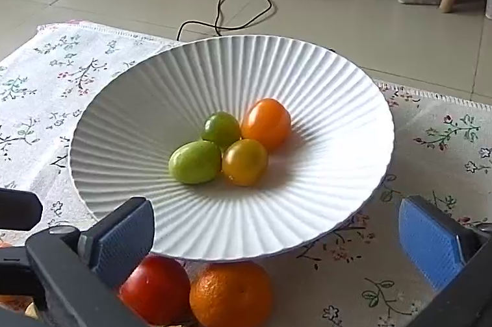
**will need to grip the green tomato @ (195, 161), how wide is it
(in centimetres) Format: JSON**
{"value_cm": 3.3}

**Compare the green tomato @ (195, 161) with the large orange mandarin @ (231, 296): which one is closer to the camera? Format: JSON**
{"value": "large orange mandarin"}

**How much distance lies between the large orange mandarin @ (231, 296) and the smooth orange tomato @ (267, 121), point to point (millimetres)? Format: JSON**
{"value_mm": 130}

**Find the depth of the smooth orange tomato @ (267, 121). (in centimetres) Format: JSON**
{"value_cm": 31.8}

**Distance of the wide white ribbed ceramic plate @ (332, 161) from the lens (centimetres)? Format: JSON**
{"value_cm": 29.9}

